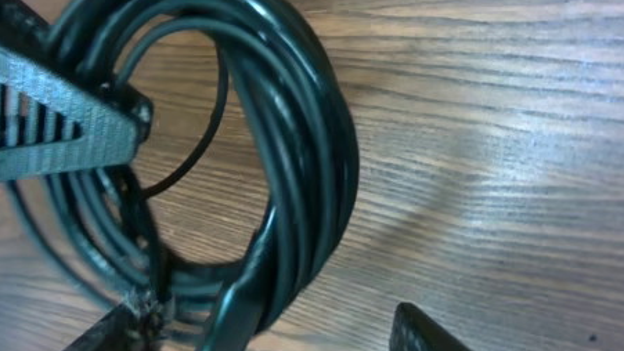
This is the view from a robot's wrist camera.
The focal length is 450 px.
Tell me if the surface at 176,147 is nearer to the camera than 10 cm. Answer in JSON. Answer: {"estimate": false}
Which lies at the greater depth: the surface at 479,119 or the surface at 307,108? Answer in JSON. Answer: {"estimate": "surface at 479,119"}
Tell me the distance from the viewpoint to the surface at 294,120. Measure in cm. Answer in JSON. Answer: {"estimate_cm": 10.9}
If I'm looking through this camera, how far away is the surface at 223,321? Measure in cm. Answer in JSON. Answer: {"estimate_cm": 11.1}
Under 40 cm from the camera, the surface at 428,267? Answer in JSON. Answer: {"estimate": true}
How far does the camera sit from the surface at 303,306? Measure in cm. Answer in JSON. Answer: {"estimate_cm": 23.4}
what is distance between the surface at 176,147 and the surface at 307,108
Measure in cm. Answer in JSON. Answer: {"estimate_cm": 18.4}
